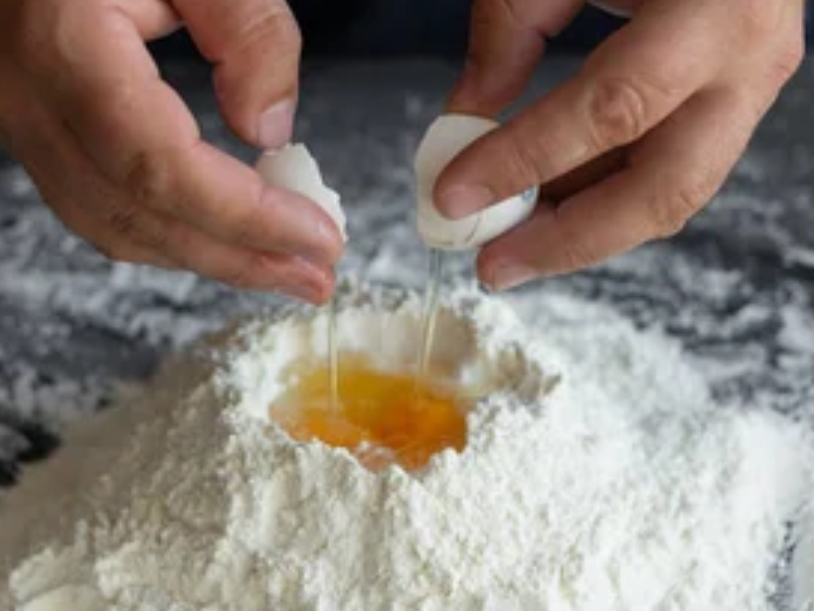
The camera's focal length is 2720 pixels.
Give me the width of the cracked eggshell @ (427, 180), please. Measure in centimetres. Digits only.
4.3
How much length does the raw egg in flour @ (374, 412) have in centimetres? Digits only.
6.6
